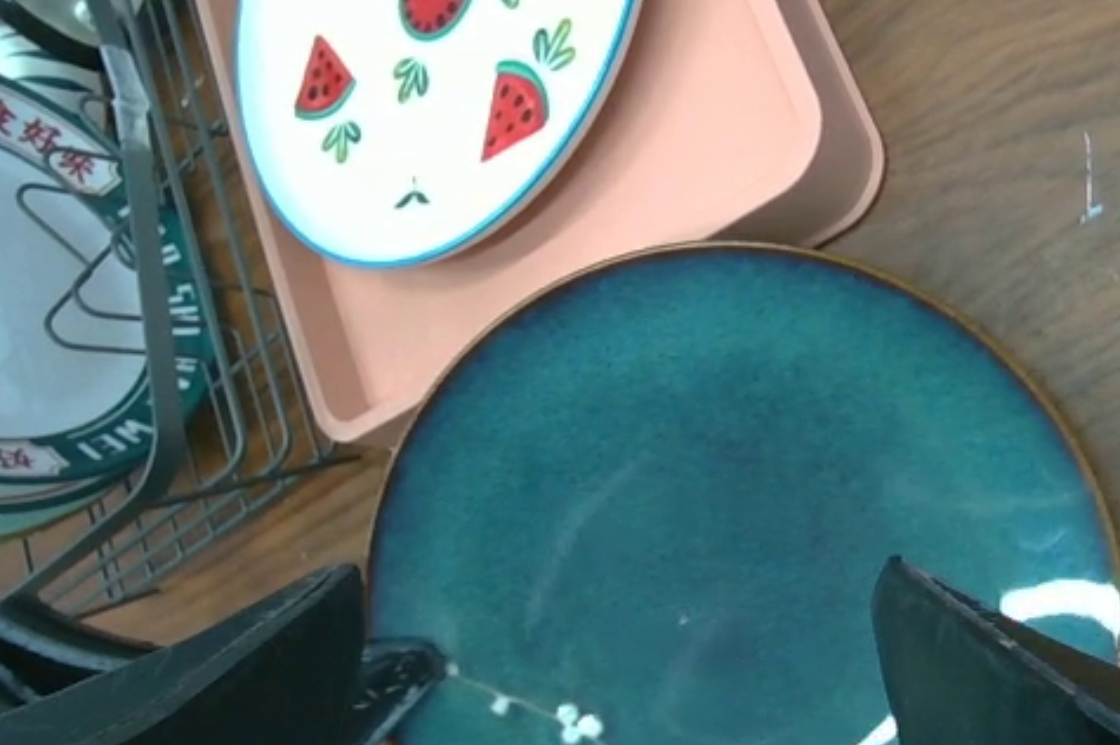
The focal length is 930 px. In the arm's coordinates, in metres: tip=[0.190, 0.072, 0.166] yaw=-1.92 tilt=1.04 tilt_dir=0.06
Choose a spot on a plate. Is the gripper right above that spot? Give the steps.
Plate: pixel (656, 491)
Spot straight below the gripper: (911, 546)
Gap right in the image ≈ -0.066 m
Gap up in the image ≈ 0.017 m
Image right, in the arm's axes = (cos(yaw), sin(yaw)) = (cos(-1.92), sin(-1.92)) = (-0.342, -0.940)
Image up, in the arm's axes = (-sin(yaw), cos(yaw)) = (0.940, -0.342)
Move = gap right · image right + gap up · image up = -0.066 · (-0.342, -0.940) + 0.017 · (0.940, -0.342) = (0.039, 0.056) m
New position = tip + move = (0.190, 0.072) + (0.039, 0.056) = (0.229, 0.128) m
Length of the move = √(0.039² + 0.056²) = 0.068 m
Lined up (within 0.02 m)? 0.068 ≥ 0.02, so no
